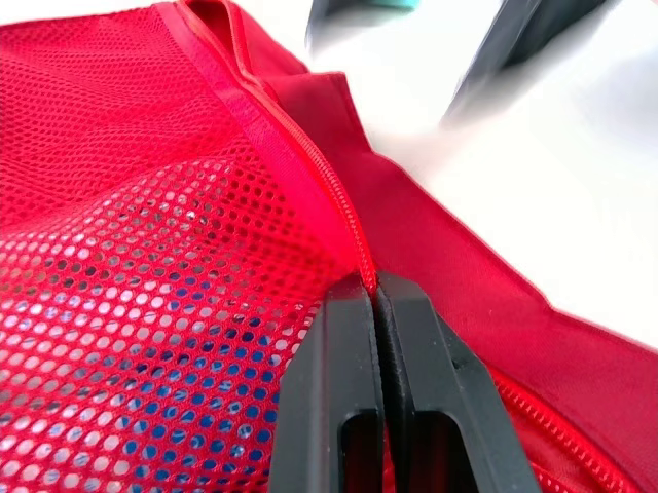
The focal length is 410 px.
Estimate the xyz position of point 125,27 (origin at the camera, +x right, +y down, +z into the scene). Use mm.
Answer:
(-107, -114, 203)

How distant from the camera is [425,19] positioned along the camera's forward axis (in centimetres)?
23.8

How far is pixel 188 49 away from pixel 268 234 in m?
0.121

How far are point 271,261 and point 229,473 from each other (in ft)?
0.163

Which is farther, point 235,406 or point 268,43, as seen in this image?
point 268,43

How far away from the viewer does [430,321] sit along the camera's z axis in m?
0.068

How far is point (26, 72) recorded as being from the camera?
177mm

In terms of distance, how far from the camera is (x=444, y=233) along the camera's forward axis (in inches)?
5.77

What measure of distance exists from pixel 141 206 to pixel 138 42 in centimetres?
12.8

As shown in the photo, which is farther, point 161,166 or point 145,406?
point 161,166

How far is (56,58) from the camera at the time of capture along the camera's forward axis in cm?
18.9

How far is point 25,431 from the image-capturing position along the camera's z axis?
82 mm

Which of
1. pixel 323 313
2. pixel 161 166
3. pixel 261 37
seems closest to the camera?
pixel 323 313

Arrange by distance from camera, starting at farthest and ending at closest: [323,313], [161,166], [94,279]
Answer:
[161,166]
[94,279]
[323,313]

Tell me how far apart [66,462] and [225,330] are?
0.040 m

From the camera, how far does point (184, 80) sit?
0.169m

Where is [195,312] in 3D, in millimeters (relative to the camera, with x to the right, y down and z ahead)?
(-33, 16, 96)

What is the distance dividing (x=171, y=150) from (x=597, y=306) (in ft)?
0.493

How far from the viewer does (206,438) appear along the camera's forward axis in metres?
0.082

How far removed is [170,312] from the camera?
96 mm

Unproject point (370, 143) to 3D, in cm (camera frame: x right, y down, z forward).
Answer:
(1.7, -4.6, 17.8)

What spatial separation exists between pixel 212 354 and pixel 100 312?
0.103ft
